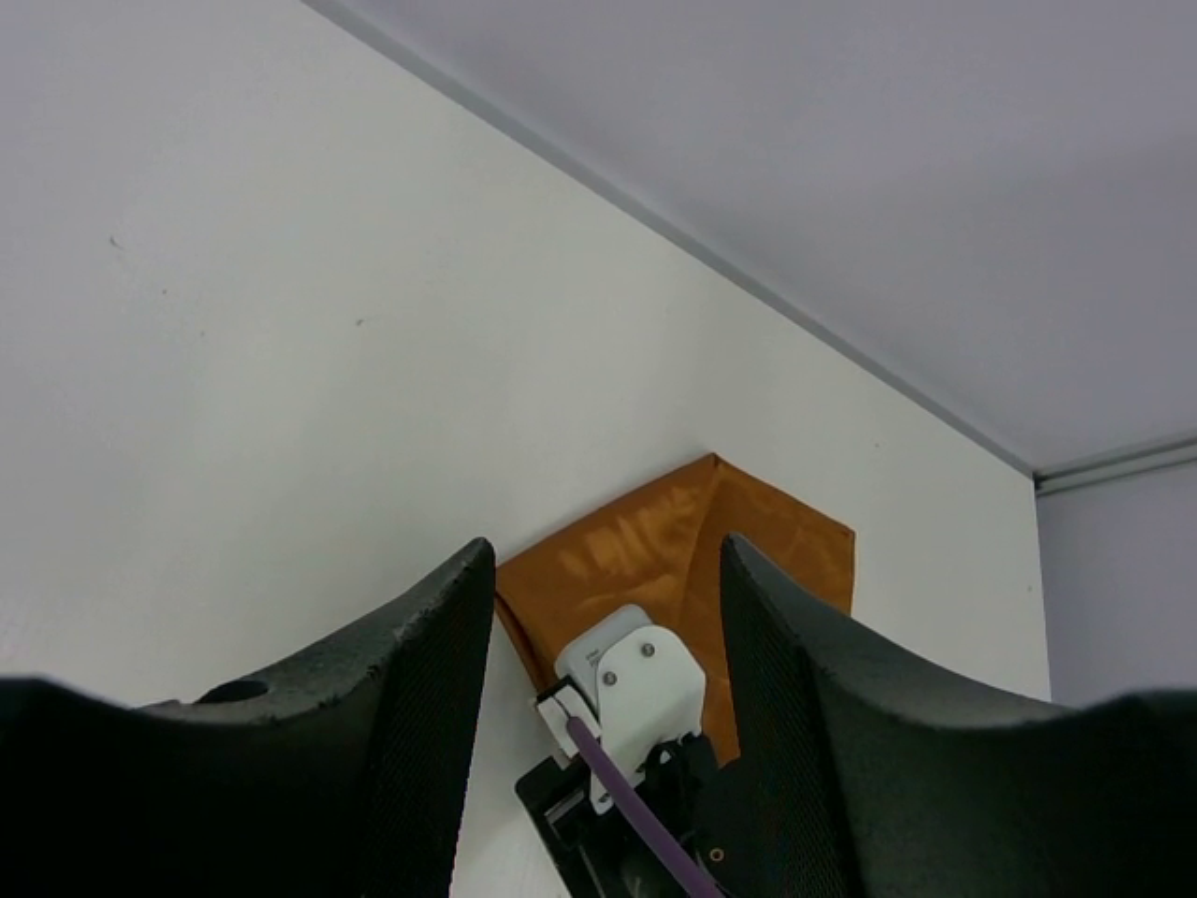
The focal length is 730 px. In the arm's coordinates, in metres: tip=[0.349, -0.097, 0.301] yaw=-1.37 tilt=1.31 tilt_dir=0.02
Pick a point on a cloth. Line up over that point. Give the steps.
Cloth: pixel (646, 550)
Spot straight below the gripper: (289, 660)
Gap right in the image ~ 0.223 m
Gap up in the image ~ 0.087 m
Image right, in the arm's axes = (cos(yaw), sin(yaw)) = (cos(-1.37), sin(-1.37)) = (0.199, -0.980)
Image up, in the arm's axes = (-sin(yaw), cos(yaw)) = (0.980, 0.199)
Move = gap right * image right + gap up * image up = 0.223 * (0.199, -0.980) + 0.087 * (0.980, 0.199) = (0.130, -0.201) m
Goal = tip + move = (0.349, -0.097) + (0.130, -0.201) = (0.479, -0.298) m
Distance to move = sqrt(0.130**2 + (-0.201)**2) = 0.239 m
Lined up already (within 0.02 m)? 0.239 >= 0.02, so no
